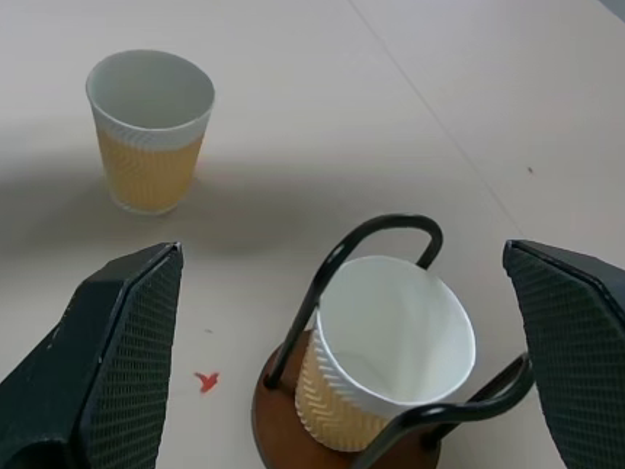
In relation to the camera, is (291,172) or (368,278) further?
(291,172)

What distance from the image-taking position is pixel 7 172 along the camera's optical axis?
0.364 metres

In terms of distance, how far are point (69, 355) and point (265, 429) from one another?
0.248 meters

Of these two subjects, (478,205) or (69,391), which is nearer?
(69,391)

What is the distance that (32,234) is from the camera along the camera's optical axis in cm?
34.2

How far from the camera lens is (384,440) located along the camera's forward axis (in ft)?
0.737

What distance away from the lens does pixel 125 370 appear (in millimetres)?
71

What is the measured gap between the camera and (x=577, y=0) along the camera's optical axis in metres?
0.775

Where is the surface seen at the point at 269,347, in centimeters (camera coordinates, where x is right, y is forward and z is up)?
(-2.5, 33.8, -6.6)

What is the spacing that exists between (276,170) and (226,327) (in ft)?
0.446

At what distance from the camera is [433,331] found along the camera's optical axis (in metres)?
0.280

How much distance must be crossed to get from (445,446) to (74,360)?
0.986ft

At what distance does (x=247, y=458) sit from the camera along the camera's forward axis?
0.977ft

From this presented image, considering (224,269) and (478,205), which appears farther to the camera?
(478,205)

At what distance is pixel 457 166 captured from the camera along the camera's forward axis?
1.589 ft

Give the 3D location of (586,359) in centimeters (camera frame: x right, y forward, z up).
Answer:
(3.7, 8.1, -1.7)

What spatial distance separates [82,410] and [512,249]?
0.256 feet

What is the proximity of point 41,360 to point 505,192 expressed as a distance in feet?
1.497

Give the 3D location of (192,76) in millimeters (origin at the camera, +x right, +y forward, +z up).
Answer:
(-73, 341, 96)

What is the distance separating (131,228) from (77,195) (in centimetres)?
4.4

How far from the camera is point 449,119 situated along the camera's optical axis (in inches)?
20.60

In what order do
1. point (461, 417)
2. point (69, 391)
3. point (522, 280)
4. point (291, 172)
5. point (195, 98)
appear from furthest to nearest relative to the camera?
point (291, 172), point (195, 98), point (461, 417), point (522, 280), point (69, 391)

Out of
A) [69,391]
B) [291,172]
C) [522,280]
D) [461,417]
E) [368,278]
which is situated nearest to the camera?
[69,391]
